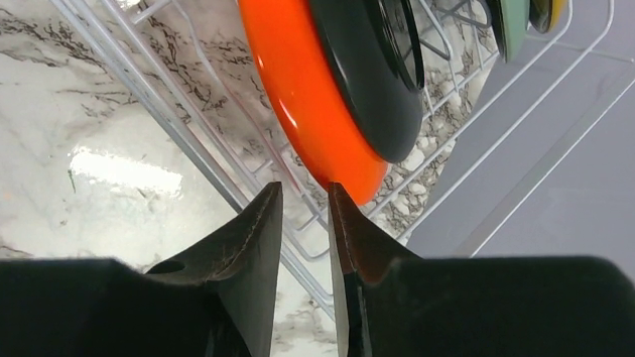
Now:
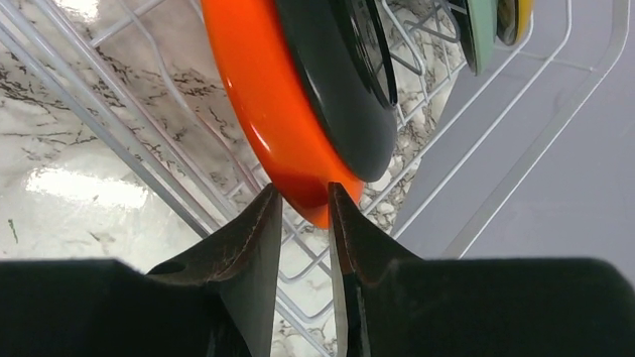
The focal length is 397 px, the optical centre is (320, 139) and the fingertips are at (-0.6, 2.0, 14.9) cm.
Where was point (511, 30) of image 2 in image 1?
[545, 18]
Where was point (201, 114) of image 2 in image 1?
[241, 83]
